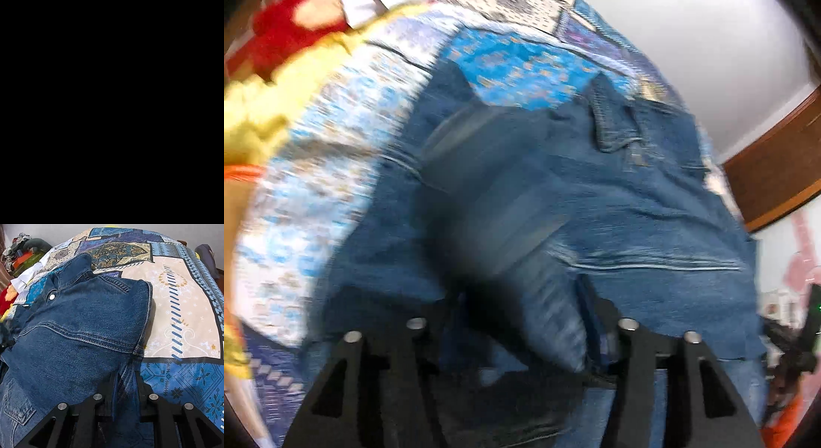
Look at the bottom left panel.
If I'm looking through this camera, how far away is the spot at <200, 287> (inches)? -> In camera coordinates, the spot at <200, 287> has a depth of 6.3 inches.
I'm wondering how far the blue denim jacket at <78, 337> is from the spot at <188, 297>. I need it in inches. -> The direct distance between the spot at <188, 297> and the blue denim jacket at <78, 337> works out to 6.8 inches.
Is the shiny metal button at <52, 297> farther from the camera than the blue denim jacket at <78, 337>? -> yes
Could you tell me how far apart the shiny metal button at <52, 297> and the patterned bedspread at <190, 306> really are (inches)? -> Measured in 3D, the distance from the shiny metal button at <52, 297> to the patterned bedspread at <190, 306> is 12.9 inches.
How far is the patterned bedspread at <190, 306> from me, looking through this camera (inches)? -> The depth of the patterned bedspread at <190, 306> is 5.5 inches.
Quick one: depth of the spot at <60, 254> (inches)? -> From the viewpoint of this photo, the spot at <60, 254> is 20.1 inches away.
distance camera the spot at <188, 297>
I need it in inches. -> The spot at <188, 297> sits 5.8 inches from the camera.
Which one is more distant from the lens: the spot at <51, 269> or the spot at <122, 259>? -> Of the spot at <51, 269> and the spot at <122, 259>, the one farther from the camera is the spot at <51, 269>.
